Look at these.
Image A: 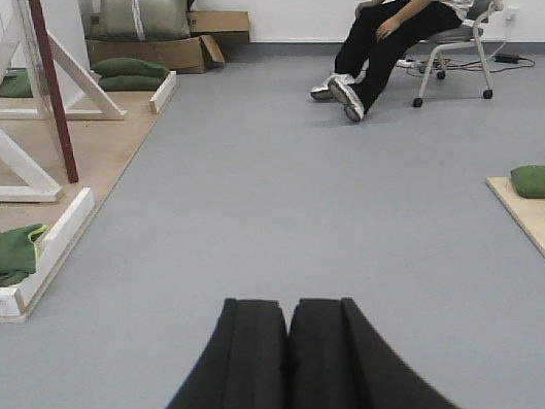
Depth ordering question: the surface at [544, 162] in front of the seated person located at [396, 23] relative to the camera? yes
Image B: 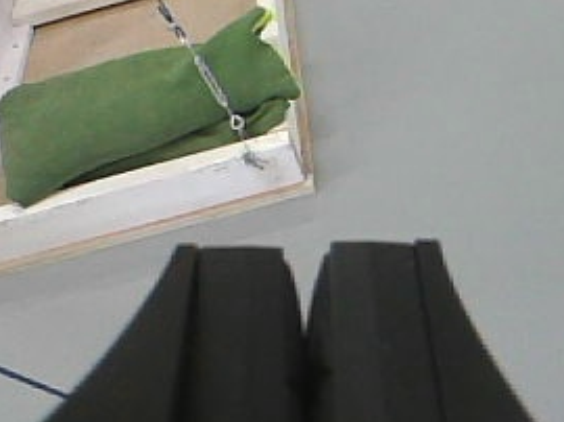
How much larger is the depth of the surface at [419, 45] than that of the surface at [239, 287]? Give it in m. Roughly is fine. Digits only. 1.5
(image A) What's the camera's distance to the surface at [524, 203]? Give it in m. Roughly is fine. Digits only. 2.0
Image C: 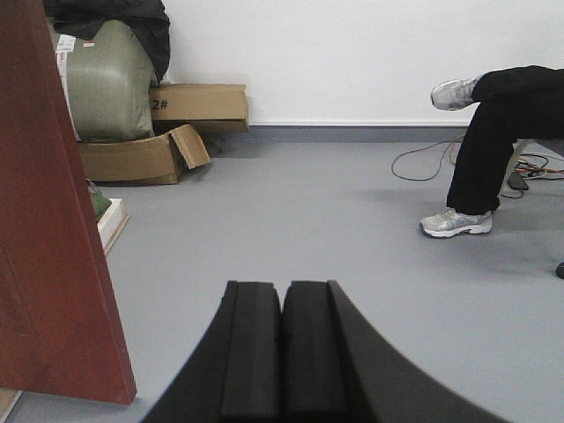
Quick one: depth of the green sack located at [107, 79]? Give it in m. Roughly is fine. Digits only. 2.0
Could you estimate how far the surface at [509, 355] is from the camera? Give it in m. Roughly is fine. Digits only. 1.2
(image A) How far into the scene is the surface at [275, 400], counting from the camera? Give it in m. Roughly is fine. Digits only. 0.1
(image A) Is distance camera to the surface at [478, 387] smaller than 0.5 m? no
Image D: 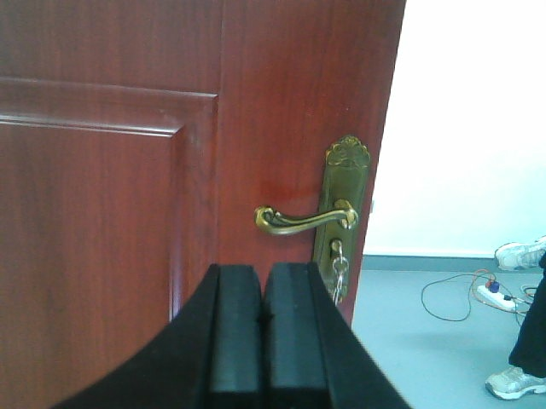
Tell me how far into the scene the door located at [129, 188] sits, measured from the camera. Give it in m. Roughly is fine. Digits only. 0.5
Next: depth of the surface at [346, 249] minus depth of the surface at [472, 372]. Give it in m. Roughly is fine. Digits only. -1.7
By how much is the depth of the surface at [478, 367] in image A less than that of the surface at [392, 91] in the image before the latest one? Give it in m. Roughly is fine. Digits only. 1.2
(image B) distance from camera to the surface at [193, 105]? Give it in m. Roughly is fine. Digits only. 1.4
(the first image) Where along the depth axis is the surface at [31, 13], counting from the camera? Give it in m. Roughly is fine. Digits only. 1.7
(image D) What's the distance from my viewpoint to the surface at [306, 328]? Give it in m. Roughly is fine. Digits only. 0.1
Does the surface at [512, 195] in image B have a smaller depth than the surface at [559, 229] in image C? yes
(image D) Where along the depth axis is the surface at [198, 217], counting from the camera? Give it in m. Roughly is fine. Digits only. 0.5
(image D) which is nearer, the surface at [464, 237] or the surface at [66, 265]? surface at [66, 265]
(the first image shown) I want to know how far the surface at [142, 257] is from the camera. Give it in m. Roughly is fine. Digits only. 1.7
